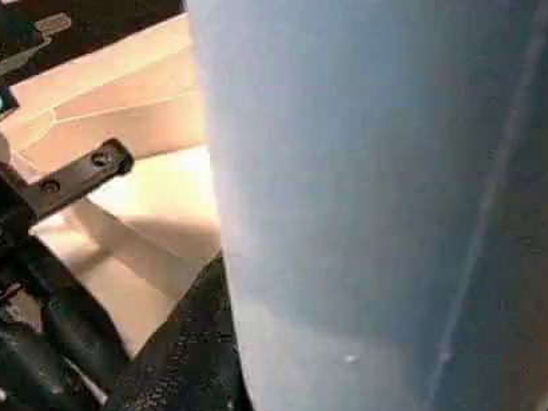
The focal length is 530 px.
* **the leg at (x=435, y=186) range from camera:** 0.045 m
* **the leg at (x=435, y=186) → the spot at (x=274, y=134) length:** 0.015 m
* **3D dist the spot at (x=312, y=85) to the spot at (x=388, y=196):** 0.012 m
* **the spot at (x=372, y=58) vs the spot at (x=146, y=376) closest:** the spot at (x=372, y=58)
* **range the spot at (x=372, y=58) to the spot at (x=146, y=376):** 0.055 m
